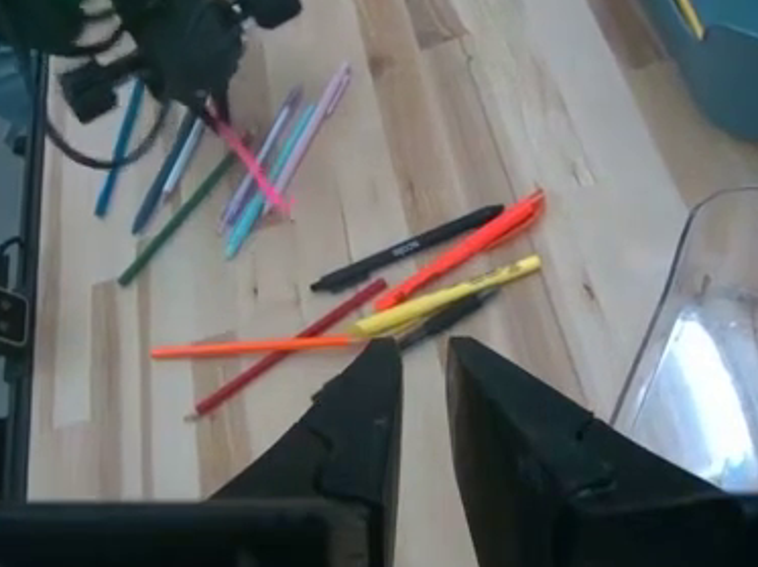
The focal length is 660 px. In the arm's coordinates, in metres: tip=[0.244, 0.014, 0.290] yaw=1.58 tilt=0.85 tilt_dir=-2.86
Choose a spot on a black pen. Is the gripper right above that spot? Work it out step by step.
Black pen: at (352, 273)
Where the gripper would land: (535, 506)
Error right in the image ≈ -0.109 m
Error up in the image ≈ 0.155 m
Image right, in the arm's axes = (cos(yaw), sin(yaw)) = (cos(1.58), sin(1.58)) = (-0.009, 1.000)
Image up, in the arm's axes = (-sin(yaw), cos(yaw)) = (-1.000, -0.009)
Move = error right * image right + error up * image up = -0.109 * (-0.009, 1.000) + 0.155 * (-1.000, -0.009) = (-0.154, -0.110) m
Target = tip + move = (0.244, 0.014) + (-0.154, -0.110) = (0.090, -0.096) m
Distance to move = sqrt((-0.154)^2 + (-0.110)^2) = 0.189 m
Lined up (within 0.02 m)? 0.189 >= 0.02, so no
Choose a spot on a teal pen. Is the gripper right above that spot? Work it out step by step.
Teal pen: at (255, 210)
Where the gripper would land: (535, 506)
Error right in the image ≈ -0.188 m
Error up in the image ≈ 0.218 m
Image right, in the arm's axes = (cos(yaw), sin(yaw)) = (cos(1.58), sin(1.58)) = (-0.009, 1.000)
Image up, in the arm's axes = (-sin(yaw), cos(yaw)) = (-1.000, -0.009)
Move = error right * image right + error up * image up = -0.188 * (-0.009, 1.000) + 0.218 * (-1.000, -0.009) = (-0.216, -0.190) m
Target = tip + move = (0.244, 0.014) + (-0.216, -0.190) = (0.028, -0.176) m
Distance to move = sqrt((-0.216)^2 + (-0.190)^2) = 0.288 m
Lined up (within 0.02 m)? 0.288 >= 0.02, so no
